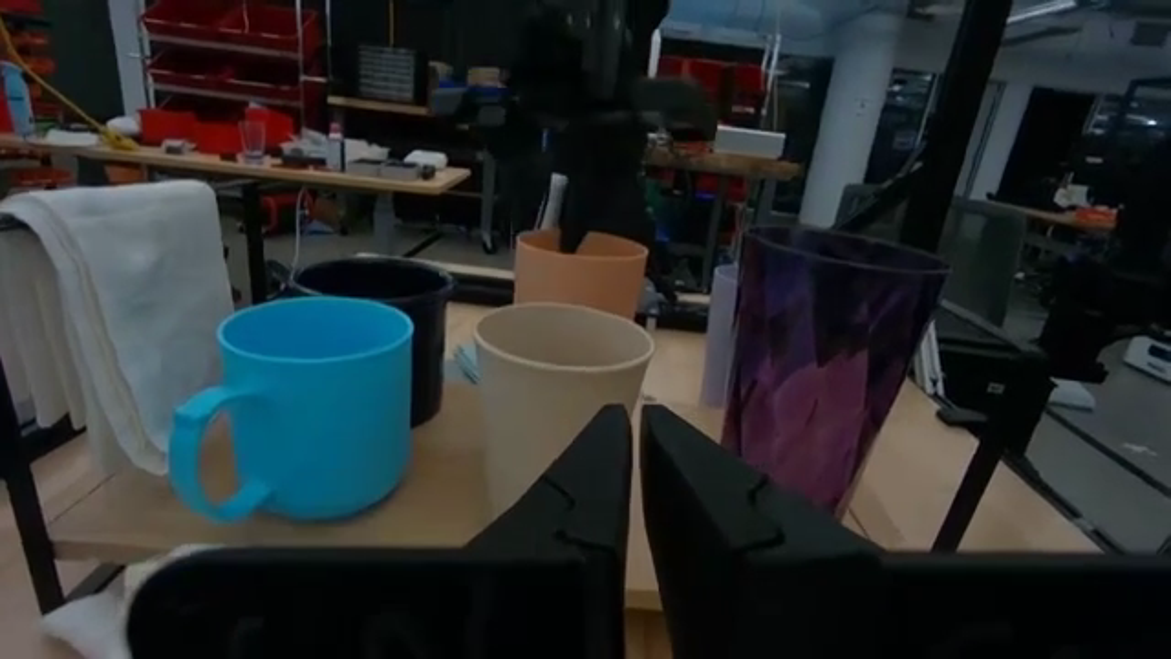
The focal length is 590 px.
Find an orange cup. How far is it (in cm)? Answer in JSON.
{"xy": [591, 277], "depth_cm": 33.2}
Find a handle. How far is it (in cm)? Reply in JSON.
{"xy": [202, 409], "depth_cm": 23.1}
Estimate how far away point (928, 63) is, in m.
5.035
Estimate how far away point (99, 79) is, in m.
4.431
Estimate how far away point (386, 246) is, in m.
2.574
